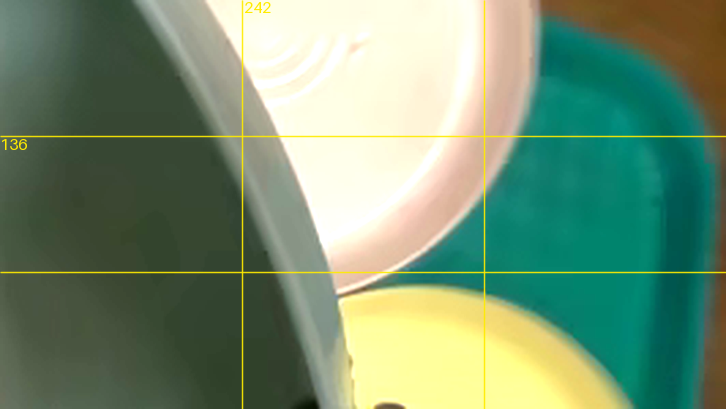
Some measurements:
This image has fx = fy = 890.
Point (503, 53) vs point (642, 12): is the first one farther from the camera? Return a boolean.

false

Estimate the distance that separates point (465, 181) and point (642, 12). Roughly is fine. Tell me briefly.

Best guess: 5 in.

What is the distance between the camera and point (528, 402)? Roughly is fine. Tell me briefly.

It's roughly 12 in from the lens.

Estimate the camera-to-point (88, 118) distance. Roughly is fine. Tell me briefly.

Roughly 4 in from the viewpoint.

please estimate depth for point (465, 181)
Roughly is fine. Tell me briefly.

About 12 in from the camera.

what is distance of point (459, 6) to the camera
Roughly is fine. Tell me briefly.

It's 12 in away.

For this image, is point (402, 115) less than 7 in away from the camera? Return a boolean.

false

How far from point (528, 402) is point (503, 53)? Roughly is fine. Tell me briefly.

My estimate is 5 in.

